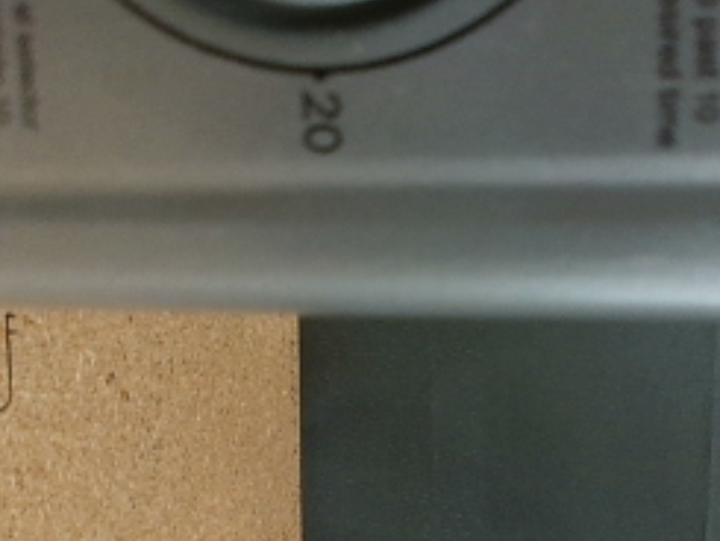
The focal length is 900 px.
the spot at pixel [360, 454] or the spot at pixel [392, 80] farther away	The spot at pixel [360, 454].
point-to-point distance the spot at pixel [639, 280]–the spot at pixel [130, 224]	3.6 cm.
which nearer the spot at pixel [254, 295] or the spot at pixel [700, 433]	The spot at pixel [254, 295].
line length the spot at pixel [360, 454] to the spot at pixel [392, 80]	39.3 cm.
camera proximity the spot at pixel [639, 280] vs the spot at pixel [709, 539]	The spot at pixel [639, 280].
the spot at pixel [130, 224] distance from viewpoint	6.6 cm.
